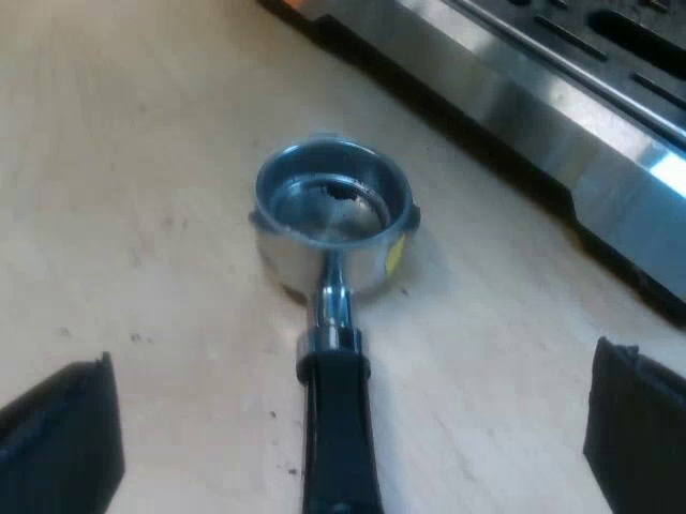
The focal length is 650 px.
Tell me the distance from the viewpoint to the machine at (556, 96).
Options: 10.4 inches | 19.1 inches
10.4 inches
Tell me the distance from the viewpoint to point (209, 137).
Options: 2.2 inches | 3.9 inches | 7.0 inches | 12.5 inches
12.5 inches
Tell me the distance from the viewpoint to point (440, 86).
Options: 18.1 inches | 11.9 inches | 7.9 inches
11.9 inches
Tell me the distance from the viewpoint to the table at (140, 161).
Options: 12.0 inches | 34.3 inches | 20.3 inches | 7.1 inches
12.0 inches
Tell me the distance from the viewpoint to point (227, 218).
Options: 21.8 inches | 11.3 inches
11.3 inches
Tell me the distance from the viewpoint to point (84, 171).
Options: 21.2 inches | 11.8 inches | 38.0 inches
11.8 inches
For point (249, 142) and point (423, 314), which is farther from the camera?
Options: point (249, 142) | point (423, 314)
point (249, 142)
